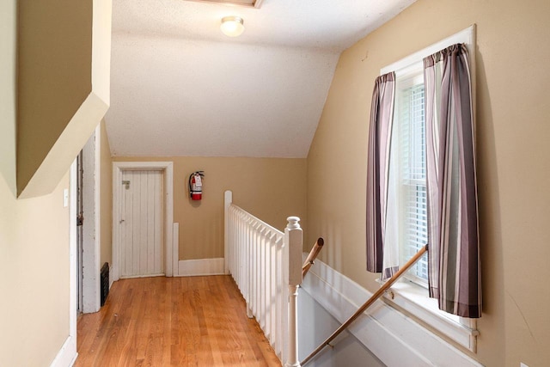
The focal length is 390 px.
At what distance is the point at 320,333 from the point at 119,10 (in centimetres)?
352

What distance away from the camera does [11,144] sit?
1639 millimetres

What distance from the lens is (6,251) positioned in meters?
1.65

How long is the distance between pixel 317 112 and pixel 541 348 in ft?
10.5

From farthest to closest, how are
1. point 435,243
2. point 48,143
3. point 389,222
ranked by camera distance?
1. point 389,222
2. point 435,243
3. point 48,143

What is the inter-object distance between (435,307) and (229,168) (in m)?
3.13

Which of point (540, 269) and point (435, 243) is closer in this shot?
point (540, 269)

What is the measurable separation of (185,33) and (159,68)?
58cm

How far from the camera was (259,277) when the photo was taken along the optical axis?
3.11 m

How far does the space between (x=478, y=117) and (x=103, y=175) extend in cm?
353

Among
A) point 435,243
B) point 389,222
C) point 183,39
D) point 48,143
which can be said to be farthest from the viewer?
point 183,39

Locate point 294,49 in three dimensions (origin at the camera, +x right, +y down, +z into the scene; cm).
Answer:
(18, -128, 375)

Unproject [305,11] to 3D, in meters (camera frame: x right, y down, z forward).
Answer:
(0.22, -1.23, 2.81)

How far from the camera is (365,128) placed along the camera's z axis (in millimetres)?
3352

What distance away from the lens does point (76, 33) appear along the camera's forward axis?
168 centimetres

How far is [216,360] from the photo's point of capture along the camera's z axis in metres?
2.76

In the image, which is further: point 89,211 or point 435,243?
point 89,211

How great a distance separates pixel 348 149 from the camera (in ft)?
12.1

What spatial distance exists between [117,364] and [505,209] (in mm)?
2600

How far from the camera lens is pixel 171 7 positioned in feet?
9.07

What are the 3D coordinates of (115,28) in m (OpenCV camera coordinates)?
(-1.30, -1.26, 3.22)

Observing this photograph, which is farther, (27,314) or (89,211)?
(89,211)

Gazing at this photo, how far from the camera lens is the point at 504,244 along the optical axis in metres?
1.93
